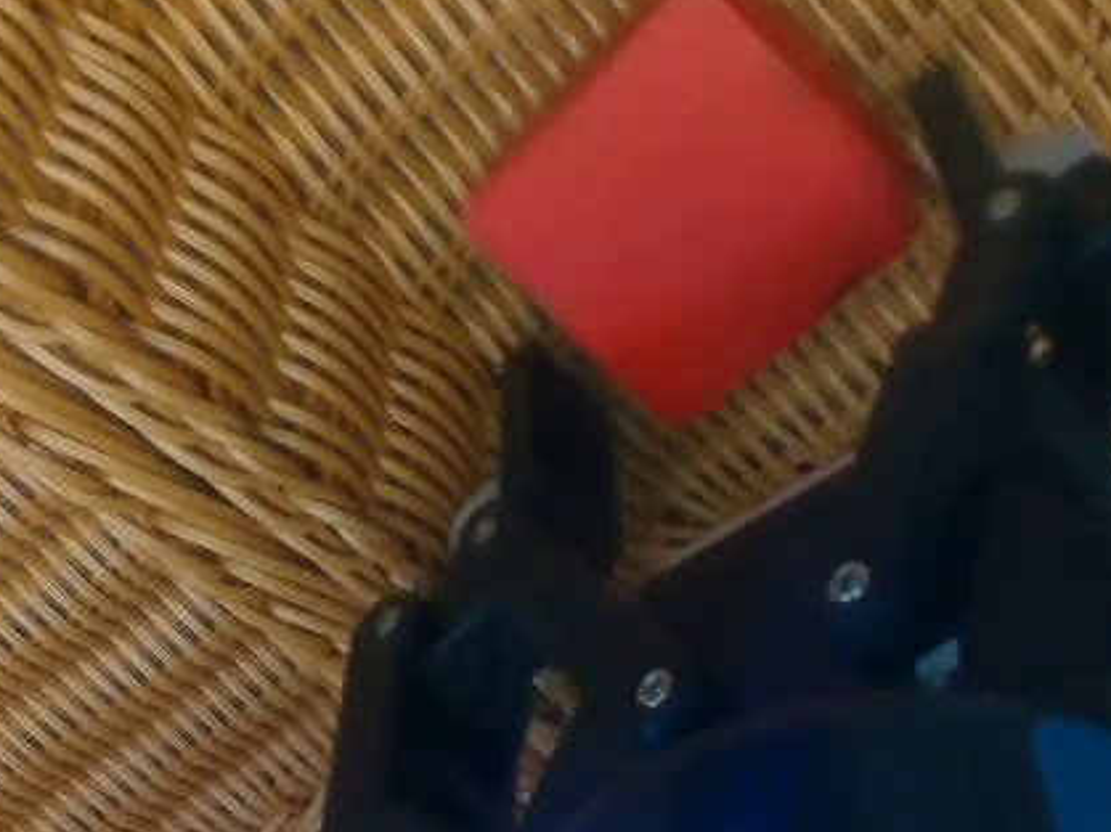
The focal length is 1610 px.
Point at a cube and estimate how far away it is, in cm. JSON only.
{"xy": [693, 189], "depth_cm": 24.5}
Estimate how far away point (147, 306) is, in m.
0.27
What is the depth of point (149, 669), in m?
0.37
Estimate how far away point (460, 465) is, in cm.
30.7
